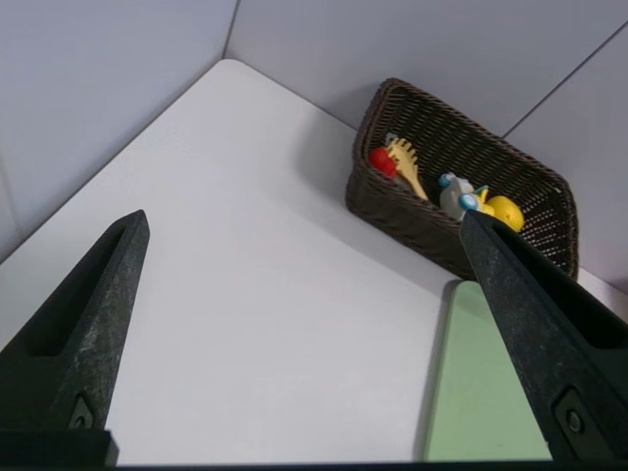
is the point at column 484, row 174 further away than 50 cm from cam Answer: Yes
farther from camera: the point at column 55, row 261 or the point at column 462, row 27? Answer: The point at column 462, row 27
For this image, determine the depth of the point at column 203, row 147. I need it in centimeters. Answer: ~51.5 cm
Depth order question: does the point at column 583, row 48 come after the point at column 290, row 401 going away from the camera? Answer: Yes
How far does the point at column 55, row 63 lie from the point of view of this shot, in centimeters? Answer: ~29.5 cm
